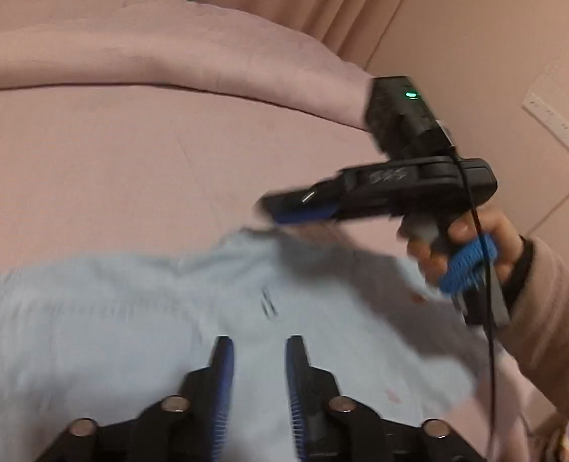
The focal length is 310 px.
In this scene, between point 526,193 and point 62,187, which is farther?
point 526,193

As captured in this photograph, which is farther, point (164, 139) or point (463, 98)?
point (463, 98)

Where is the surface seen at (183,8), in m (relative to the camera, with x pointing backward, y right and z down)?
(-0.628, -0.244, -0.582)

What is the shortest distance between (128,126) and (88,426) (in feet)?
1.084

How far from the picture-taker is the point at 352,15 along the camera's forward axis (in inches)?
50.99

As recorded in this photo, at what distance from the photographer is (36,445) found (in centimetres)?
8.6

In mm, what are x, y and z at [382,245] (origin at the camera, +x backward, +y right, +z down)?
(-334, 108, 14)

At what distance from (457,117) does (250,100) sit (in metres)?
1.063

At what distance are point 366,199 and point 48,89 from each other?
16.81 inches

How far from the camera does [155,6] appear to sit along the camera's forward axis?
0.573m

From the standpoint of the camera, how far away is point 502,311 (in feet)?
0.613

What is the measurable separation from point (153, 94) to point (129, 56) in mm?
93

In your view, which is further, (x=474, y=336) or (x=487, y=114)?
(x=487, y=114)

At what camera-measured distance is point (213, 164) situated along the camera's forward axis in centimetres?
31.8

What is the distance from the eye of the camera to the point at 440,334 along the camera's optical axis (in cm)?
27.3

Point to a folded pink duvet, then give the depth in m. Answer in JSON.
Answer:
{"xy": [140, 40], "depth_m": 0.388}

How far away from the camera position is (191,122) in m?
0.367

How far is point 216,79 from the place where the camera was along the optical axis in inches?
19.17
